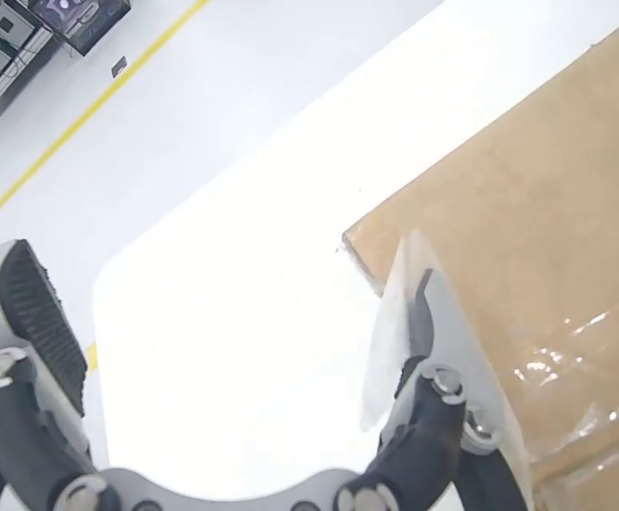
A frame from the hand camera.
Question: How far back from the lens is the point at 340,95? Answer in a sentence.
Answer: Seen from the camera, the point at 340,95 lies at a depth of 0.44 metres.

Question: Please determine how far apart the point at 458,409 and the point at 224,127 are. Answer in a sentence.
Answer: The point at 458,409 and the point at 224,127 are 1.50 metres apart.

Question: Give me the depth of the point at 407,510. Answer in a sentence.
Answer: From the lens, the point at 407,510 is about 0.07 metres away.

